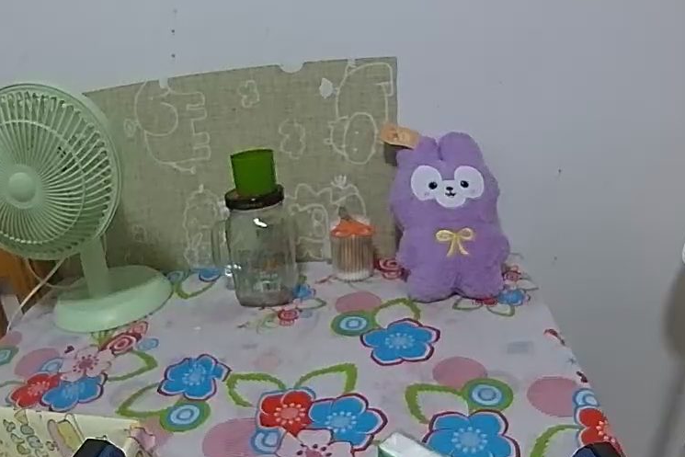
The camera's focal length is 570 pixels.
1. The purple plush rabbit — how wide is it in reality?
0.12m
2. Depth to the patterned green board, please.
0.75m
